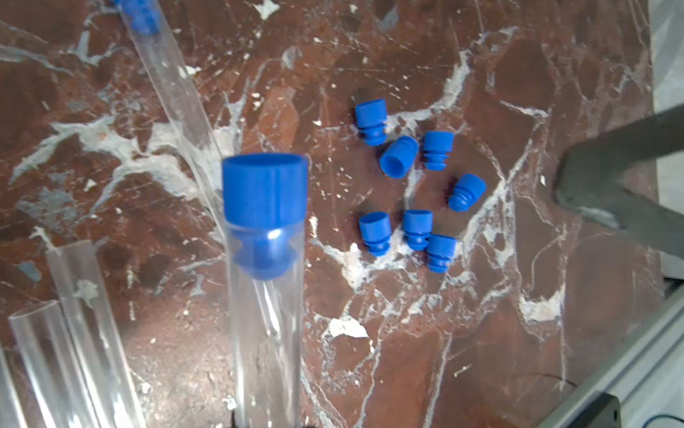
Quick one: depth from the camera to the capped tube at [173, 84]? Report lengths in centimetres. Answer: About 14.5 cm
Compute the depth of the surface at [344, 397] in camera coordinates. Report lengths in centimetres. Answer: About 20.1 cm
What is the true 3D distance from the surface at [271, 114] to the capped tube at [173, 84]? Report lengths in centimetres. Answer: About 4.7 cm
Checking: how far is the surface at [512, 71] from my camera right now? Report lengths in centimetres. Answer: About 29.0 cm
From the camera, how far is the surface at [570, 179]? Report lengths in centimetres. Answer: About 11.5 cm
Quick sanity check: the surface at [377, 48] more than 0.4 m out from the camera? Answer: No
